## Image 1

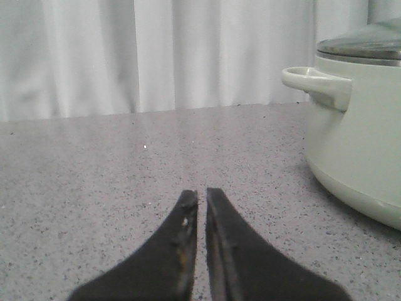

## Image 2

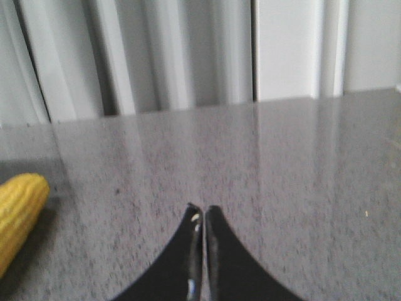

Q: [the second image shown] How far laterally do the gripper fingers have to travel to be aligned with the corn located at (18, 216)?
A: Left by 153 millimetres.
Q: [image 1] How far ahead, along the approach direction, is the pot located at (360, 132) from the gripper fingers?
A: 123 millimetres.
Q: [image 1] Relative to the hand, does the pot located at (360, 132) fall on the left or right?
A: Right.
